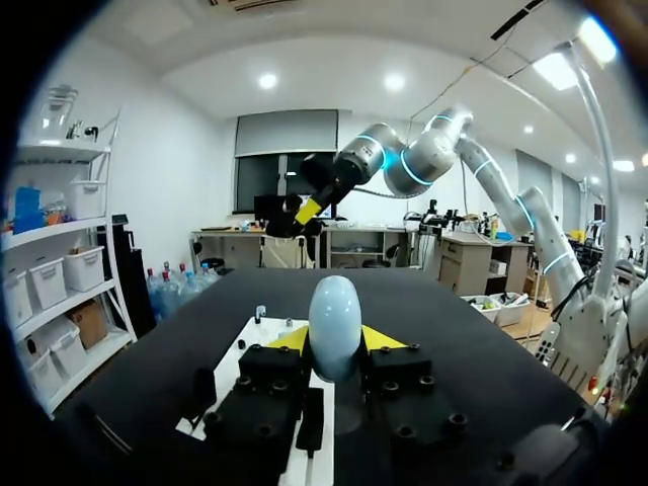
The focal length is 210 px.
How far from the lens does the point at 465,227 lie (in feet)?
7.233

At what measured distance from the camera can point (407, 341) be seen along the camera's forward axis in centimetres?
30.9

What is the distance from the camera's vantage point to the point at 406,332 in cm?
33.6

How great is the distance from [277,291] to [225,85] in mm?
2577

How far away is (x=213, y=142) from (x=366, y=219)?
8.389 feet

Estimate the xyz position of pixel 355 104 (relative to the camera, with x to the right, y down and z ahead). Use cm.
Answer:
(30.2, -196.0, 245.3)

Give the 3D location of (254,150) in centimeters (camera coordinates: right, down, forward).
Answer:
(-120.7, -147.7, 285.5)

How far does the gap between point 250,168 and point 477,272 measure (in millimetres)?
3260

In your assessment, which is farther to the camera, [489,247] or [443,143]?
[489,247]

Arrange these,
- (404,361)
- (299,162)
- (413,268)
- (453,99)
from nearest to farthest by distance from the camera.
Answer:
(404,361) < (413,268) < (453,99) < (299,162)

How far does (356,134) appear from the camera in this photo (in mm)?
2767

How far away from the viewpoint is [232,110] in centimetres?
239.2

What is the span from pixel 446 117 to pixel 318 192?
0.437 metres

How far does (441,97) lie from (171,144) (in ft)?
10.498

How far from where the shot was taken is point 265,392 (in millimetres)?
62

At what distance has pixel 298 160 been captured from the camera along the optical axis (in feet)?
9.683

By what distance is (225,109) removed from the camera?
2.318 metres

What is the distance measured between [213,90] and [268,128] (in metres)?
1.149

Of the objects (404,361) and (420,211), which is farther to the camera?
(420,211)

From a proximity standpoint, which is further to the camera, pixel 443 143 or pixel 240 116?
pixel 240 116

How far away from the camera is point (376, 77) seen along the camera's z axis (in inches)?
68.83

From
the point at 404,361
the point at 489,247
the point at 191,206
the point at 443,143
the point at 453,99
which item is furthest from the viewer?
the point at 191,206

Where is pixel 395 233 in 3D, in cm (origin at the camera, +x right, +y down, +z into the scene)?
(76.2, -17.2, 257.1)
